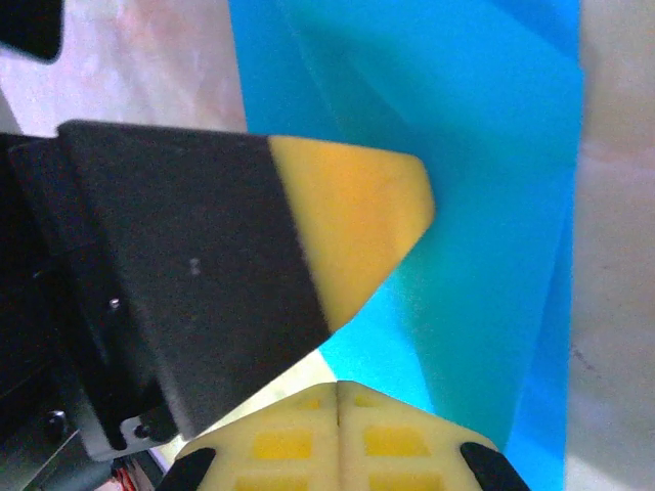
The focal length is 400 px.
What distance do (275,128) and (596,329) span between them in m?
0.10

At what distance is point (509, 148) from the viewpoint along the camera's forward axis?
0.08 m

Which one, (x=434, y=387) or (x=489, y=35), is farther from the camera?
(x=434, y=387)

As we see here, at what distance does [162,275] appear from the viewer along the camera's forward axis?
6.4 cm

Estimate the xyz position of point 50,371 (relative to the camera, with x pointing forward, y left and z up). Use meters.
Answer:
(0.075, 0.054, -0.024)

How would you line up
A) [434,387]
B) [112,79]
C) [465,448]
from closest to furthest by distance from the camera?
[465,448] → [434,387] → [112,79]

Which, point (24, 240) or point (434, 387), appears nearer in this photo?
point (24, 240)

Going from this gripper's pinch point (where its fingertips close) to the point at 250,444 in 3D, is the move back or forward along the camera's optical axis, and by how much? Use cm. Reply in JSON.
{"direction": "back", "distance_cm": 2.6}

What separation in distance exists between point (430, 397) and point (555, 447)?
0.03 meters

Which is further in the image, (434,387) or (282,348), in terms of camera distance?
(434,387)

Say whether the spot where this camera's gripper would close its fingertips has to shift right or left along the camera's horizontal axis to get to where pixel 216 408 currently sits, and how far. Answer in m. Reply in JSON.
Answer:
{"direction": "left", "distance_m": 0.021}

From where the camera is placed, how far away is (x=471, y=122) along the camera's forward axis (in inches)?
3.26

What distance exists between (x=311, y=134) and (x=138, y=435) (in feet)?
0.28

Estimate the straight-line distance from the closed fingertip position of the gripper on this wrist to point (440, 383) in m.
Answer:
0.03

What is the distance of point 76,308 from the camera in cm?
7.7

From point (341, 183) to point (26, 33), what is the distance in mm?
85

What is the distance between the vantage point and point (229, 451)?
0.207ft

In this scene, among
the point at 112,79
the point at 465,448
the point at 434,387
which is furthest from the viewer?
the point at 112,79

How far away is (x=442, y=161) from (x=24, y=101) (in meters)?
0.39

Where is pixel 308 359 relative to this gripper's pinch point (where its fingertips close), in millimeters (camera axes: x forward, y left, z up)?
(50, 10, -4)

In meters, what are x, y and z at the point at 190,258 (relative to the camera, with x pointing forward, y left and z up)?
(0.064, 0.022, -0.002)

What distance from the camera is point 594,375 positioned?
7.8 centimetres

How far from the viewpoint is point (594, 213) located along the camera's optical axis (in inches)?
2.82

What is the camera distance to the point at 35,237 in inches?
2.83

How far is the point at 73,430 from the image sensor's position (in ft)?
0.27

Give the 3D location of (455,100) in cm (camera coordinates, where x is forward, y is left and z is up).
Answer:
(8.4, -2.7, 3.1)
